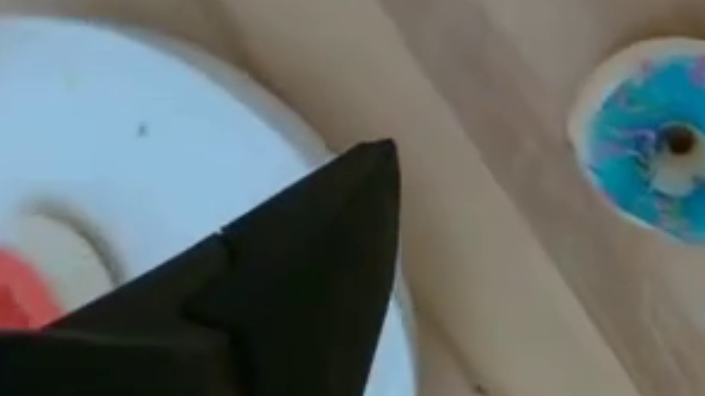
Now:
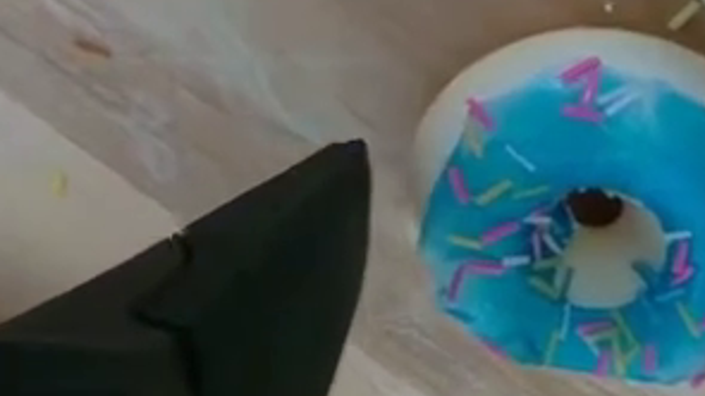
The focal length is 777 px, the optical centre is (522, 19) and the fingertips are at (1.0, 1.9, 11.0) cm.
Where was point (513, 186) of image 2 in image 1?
[649, 108]
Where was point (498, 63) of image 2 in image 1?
[656, 45]
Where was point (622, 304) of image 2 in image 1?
[680, 195]
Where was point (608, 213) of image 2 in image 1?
[686, 145]
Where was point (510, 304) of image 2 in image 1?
[622, 174]
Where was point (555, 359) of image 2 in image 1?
[636, 210]
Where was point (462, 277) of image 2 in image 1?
[604, 151]
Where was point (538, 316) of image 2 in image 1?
[634, 186]
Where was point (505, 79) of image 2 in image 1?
[658, 54]
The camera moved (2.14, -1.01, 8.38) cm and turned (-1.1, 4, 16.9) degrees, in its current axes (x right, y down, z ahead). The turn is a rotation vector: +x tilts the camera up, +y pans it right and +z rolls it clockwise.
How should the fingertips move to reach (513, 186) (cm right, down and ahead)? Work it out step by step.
Same point in image 1: (649, 108)
Lens distortion: small
With the camera's turn undone = (649, 108) rotated by (1.1, -4, -16.9) degrees = (612, 60)
Parallax in y = 60 - 186 = -126 px
Pixels from centre = 60 - 19 = 41 px
Depth = (focal length · move down - pixels from centre · move ahead) / parallax = (777 · (-1.01) - 41 · 8.38) / (-126) = (-784.77 - 343.58) / (-126) = -1128.35 / (-126) = 9.0 cm
Right of the camera = (x - centre x) · depth / focal length = (513 - 522) · 9.0 / 777 = -0.1 cm
Down from the camera = (y - centre y) · depth / focal length = (186 - 19) · 9.0 / 777 = 1.9 cm
Offset = (right, down, depth) - fingertips = (-0.1, 1.9, 9.0) - (1.0, 1.9, 11.0) = (-1.1, 0.0, -2.0) cm
Between the fingers? yes
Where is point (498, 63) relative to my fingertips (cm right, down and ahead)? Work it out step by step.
Same point in image 1: (656, 45)
Lens distortion: small
With the camera's turn undone = (656, 45) rotated by (1.1, -4, -16.9) degrees = (601, -2)
Parallax in x = 601 - 498 = 103 px
Pixels from centre = 601 - 522 = 79 px
Depth = (focal length · move right - pixels from centre · move ahead) / parallax = (777 · 2.14 - 79 · 8.38) / 103 = (1662.78 - 662.02) / 103 = 1000.76 / 103 = 9.7 cm
Right of the camera = (x - centre x) · depth / focal length = (498 - 522) · 9.7 / 777 = -0.3 cm
Down from the camera = (y - centre y) · depth / focal length = (63 - 19) · 9.7 / 777 = 0.5 cm
Offset = (right, down, depth) - fingertips = (-0.3, 0.5, 9.7) - (1.0, 1.9, 11.0) = (-1.3, -1.4, -1.3) cm
Between the fingers? maybe
